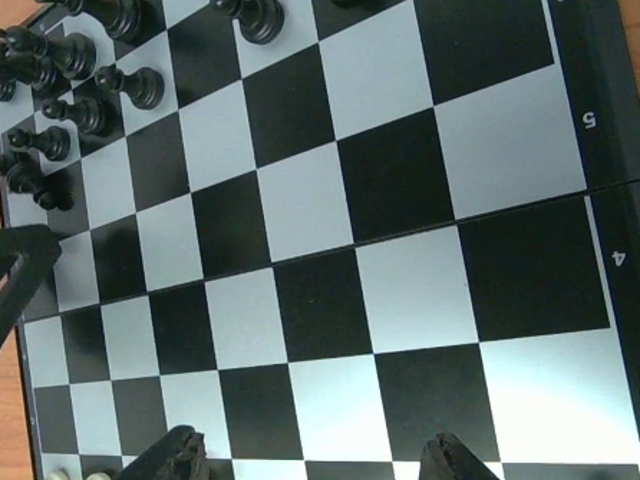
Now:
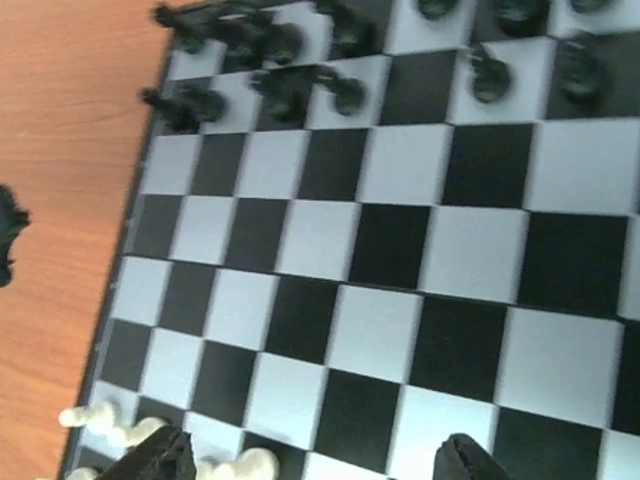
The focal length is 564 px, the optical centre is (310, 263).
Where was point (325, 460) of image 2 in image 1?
[247, 463]
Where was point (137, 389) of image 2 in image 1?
[76, 450]
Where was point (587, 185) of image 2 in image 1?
[383, 91]
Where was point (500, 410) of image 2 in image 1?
[376, 358]
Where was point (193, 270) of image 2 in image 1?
[80, 316]
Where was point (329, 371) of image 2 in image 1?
[220, 374]
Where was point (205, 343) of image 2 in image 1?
[113, 384]
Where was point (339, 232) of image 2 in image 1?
[187, 230]
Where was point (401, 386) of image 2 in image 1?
[287, 365]
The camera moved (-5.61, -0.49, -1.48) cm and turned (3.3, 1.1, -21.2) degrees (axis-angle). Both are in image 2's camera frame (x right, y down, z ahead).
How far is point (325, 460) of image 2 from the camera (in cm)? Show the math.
Same point in image 1: (247, 463)
Lens distortion: small
Without the rotation = (247, 463) rotated by (-3.3, -1.1, 21.2) degrees = (159, 461)
Disparity in x = 159 - 325 = -166 px
Pixels from centre = 159 - 310 = -151 px
Depth = (focal length × move right - pixels from centre × move ahead) / disparity = (564 × (-5.61) - (-151) × (-1.48)) / (-166) = (-3164.04 - 223.48) / (-166) = -3387.52 / (-166) = 20.4 cm
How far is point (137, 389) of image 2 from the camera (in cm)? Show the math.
Same point in image 1: (76, 450)
Lens distortion: small
Without the rotation = (76, 450) rotated by (-3.3, -1.1, 21.2) degrees = (0, 385)
Disparity in x = 0 - 137 = -137 px
Pixels from centre = 0 - 310 = -310 px
Depth = (focal length × move right - pixels from centre × move ahead) / disparity = (564 × (-5.61) - (-310) × (-1.48)) / (-137) = (-3164.04 - 458.8) / (-137) = -3622.84 / (-137) = 26.4 cm
